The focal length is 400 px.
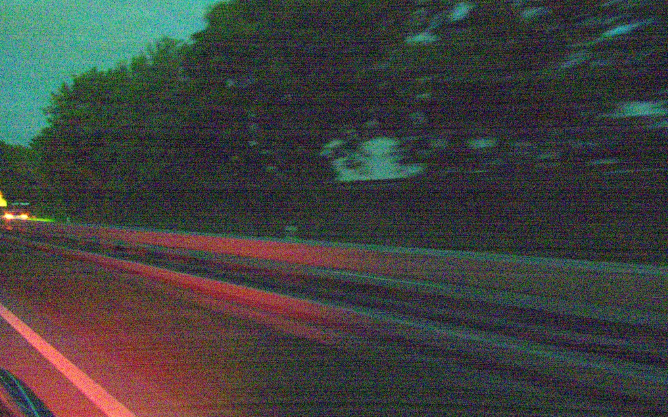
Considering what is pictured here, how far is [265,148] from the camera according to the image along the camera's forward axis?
26.3 meters

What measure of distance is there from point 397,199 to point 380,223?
7.38 ft

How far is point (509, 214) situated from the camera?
1596 centimetres

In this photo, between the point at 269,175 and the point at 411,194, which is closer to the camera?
the point at 411,194

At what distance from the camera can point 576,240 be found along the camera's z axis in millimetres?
13939

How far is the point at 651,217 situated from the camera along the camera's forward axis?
44.3 feet

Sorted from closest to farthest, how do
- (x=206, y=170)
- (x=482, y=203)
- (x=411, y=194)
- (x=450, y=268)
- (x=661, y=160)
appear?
(x=450, y=268) → (x=661, y=160) → (x=482, y=203) → (x=411, y=194) → (x=206, y=170)

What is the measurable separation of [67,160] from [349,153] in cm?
3539

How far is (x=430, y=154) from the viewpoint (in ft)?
61.2

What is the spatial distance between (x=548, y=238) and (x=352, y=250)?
8.45 metres

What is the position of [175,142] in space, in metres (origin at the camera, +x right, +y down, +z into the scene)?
(-12.61, -5.15, 31.55)

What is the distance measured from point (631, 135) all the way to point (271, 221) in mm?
19252

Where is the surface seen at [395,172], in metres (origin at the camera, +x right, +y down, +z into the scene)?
(3.02, -1.73, 19.34)

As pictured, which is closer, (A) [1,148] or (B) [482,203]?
(B) [482,203]

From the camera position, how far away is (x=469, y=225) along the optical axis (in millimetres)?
16888

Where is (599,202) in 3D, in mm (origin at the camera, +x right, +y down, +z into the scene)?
(9948, -210, 14678)

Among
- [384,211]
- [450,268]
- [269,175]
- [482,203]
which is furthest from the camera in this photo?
[269,175]

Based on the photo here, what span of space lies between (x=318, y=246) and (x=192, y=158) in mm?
14690

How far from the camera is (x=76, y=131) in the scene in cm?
4108

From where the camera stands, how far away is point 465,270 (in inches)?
437

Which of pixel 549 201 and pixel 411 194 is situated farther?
pixel 411 194

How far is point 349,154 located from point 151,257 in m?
12.5

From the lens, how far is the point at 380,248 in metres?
18.4
